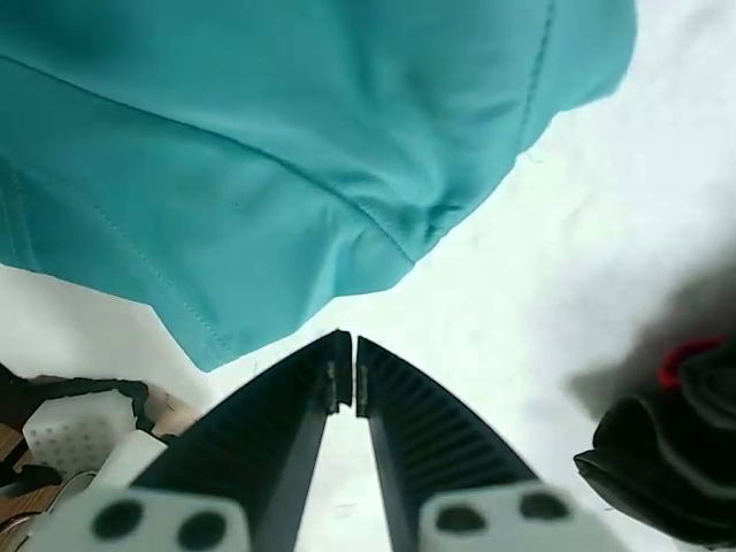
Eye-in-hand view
**Question:** what is distance of the teal shirt at x=263, y=151 to the camera
Options: 29.4 cm | 16.1 cm
**Answer:** 16.1 cm

**Question:** Which one is farther, camera-wise: the spot at x=543, y=389 or the spot at x=482, y=526?
Options: the spot at x=543, y=389 | the spot at x=482, y=526
**Answer:** the spot at x=543, y=389

**Question:** The spot at x=667, y=434 or the spot at x=55, y=424, which one's closer?
Options: the spot at x=55, y=424 | the spot at x=667, y=434
**Answer:** the spot at x=667, y=434

**Question:** Report the depth value at the spot at x=206, y=108.
Options: 15.7 cm | 27.8 cm
**Answer:** 15.7 cm

**Question:** I'd like the distance from the camera to the spot at x=658, y=367.
Options: 18.0 cm | 8.6 cm | 12.5 cm | 25.9 cm
**Answer:** 18.0 cm

**Question:** What's the range from the camera to the spot at x=712, y=93?
Options: 13.0 cm | 8.6 cm
**Answer:** 13.0 cm

**Question:** Distance, the spot at x=712, y=93 to the teal shirt at x=263, y=151?
Options: 5.1 cm | 12.4 cm | 8.0 cm
**Answer:** 12.4 cm

**Question:** Kindly provide the distance between the spot at x=55, y=424 and the spot at x=658, y=367.
Options: 45.3 cm | 25.5 cm
**Answer:** 25.5 cm

